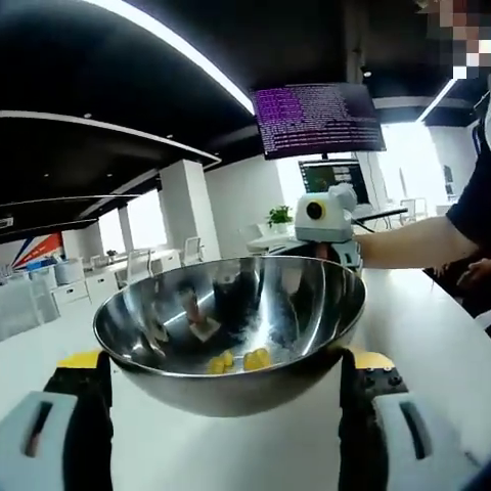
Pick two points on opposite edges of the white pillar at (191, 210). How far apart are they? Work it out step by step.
Real span ≈ 101.7 cm
Endpoints: (164, 216), (211, 207)
Apparent span = √((211 - 164)² + (216 - 207)²) = 48 px
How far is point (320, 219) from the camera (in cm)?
25.7
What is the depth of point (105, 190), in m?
4.53
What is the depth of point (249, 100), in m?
2.27
